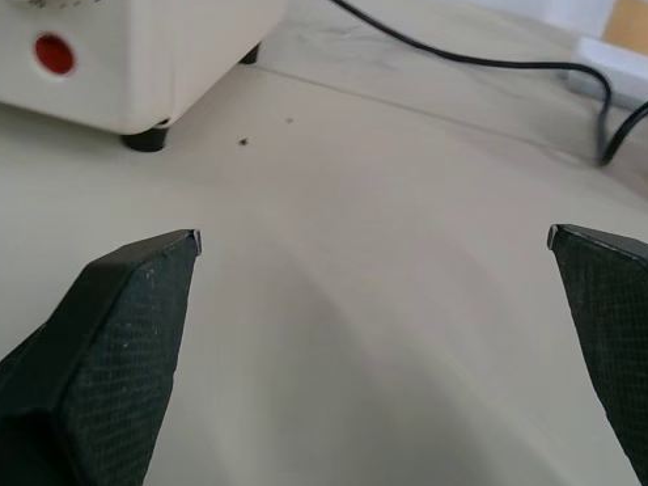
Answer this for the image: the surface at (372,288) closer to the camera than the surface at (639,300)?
No
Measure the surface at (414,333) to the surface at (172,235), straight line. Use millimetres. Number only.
83
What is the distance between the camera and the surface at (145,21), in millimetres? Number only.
166
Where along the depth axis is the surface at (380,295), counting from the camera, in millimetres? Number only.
167
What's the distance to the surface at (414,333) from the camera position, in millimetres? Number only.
156
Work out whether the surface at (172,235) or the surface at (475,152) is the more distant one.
surface at (475,152)
